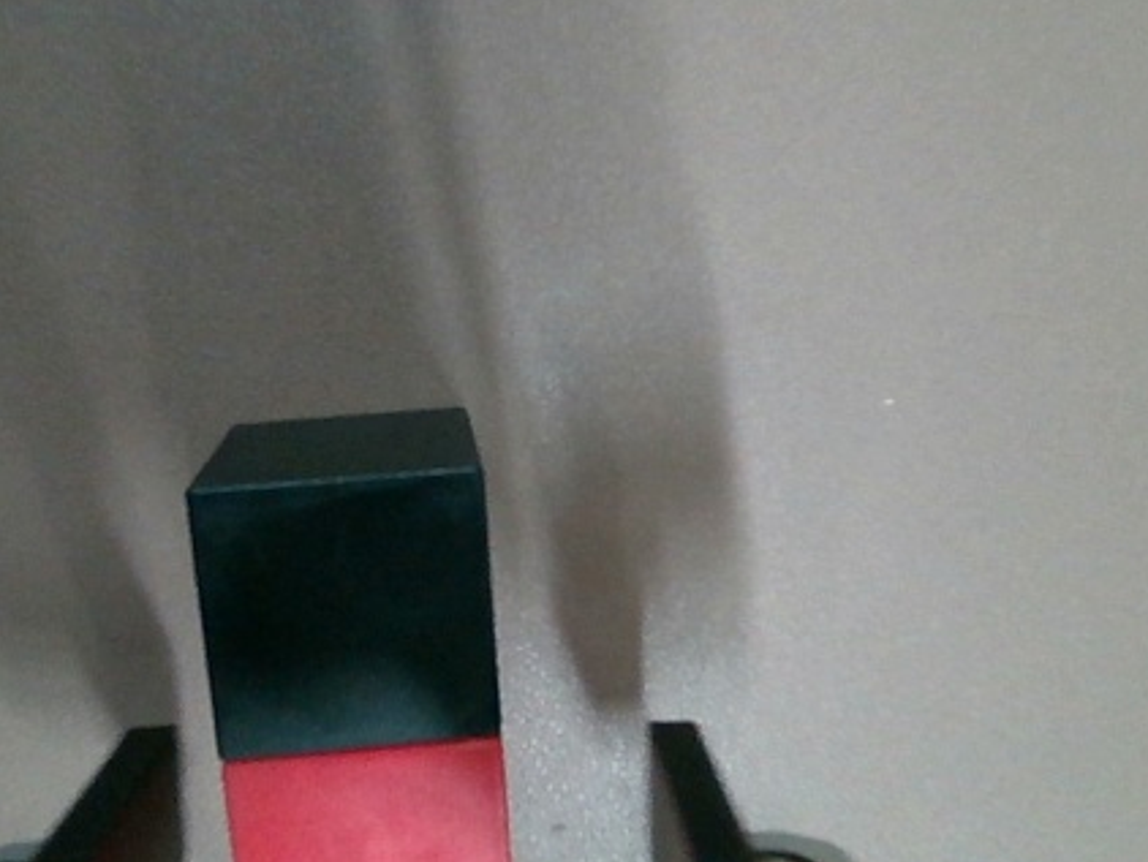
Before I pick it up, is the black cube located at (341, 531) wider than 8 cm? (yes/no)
No.
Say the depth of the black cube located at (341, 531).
11.7 cm.
